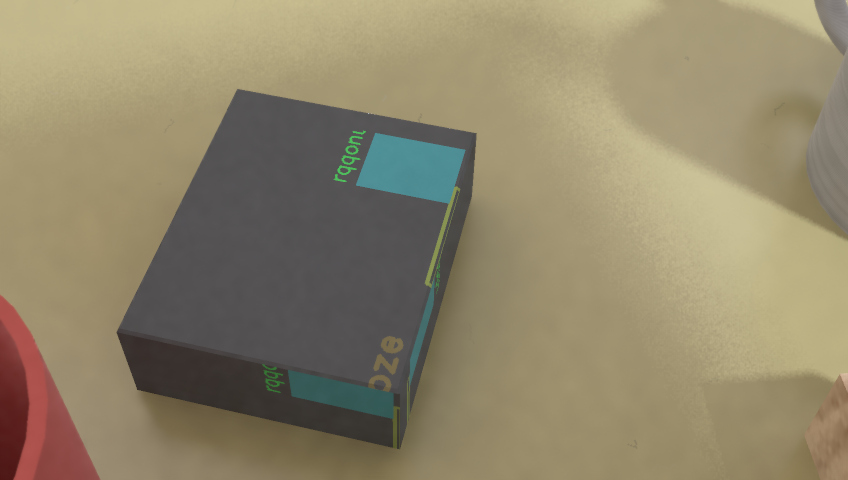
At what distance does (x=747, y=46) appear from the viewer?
401 millimetres

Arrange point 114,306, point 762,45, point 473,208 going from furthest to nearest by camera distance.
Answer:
point 762,45 → point 473,208 → point 114,306

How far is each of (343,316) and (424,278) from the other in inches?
0.96

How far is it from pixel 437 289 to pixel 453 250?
0.024m

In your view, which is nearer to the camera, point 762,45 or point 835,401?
point 835,401

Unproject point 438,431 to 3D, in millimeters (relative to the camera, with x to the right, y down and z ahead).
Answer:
(4, 52, 303)

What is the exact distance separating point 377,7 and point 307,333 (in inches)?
6.62

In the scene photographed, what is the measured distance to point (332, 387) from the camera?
28.1cm

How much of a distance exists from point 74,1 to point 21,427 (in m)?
0.213

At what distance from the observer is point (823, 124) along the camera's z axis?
35.1 centimetres

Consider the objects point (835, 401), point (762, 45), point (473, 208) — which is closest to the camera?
point (835, 401)

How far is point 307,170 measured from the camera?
0.320 metres

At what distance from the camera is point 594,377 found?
314mm

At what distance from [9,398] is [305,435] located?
3.48 inches

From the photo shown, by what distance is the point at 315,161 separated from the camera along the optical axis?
322 millimetres

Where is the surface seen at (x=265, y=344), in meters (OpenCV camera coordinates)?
(-0.040, 0.027, 0.283)

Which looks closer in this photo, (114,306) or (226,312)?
(226,312)

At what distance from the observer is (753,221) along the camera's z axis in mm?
350

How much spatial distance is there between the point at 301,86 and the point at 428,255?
11.0cm

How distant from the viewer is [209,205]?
311mm

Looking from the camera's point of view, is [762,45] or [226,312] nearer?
[226,312]

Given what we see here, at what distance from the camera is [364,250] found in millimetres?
302

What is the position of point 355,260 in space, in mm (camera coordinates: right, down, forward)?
(-19, 6, 300)
